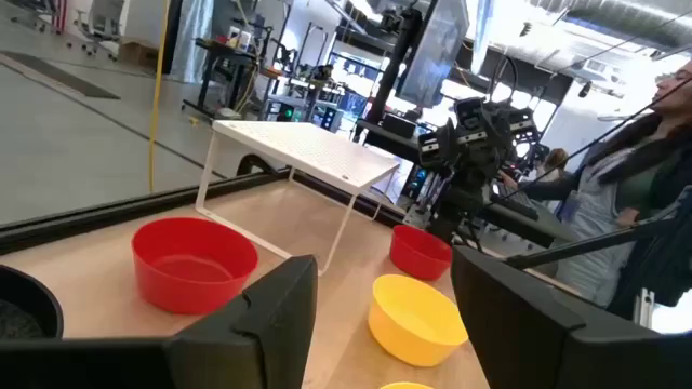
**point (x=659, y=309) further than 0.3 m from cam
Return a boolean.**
true

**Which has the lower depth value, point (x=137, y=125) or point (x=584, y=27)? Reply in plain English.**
Of point (x=137, y=125) and point (x=584, y=27), the lower depth value goes to point (x=137, y=125).

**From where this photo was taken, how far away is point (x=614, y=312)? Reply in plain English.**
The distance from the camera to point (x=614, y=312) is 0.67 m.

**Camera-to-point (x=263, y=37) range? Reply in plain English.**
Point (x=263, y=37) appears at a camera distance of 4.09 m.

